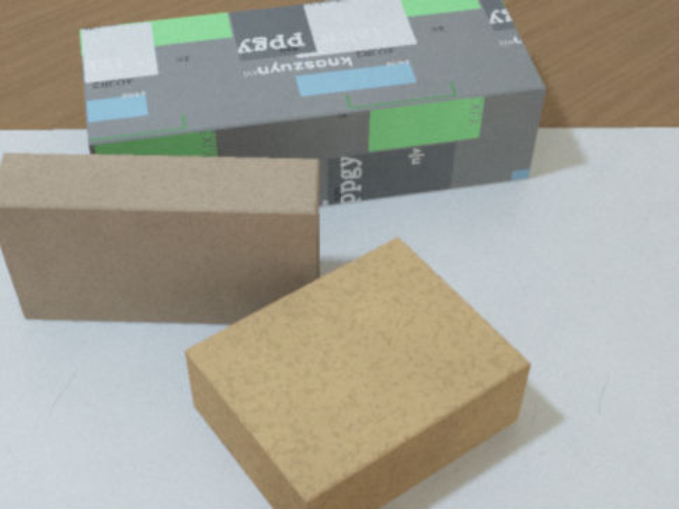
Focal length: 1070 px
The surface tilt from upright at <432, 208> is 90°.
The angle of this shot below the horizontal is 47°.
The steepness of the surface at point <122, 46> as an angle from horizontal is 0°.
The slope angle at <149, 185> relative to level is 0°.
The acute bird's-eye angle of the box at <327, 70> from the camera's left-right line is 11°.
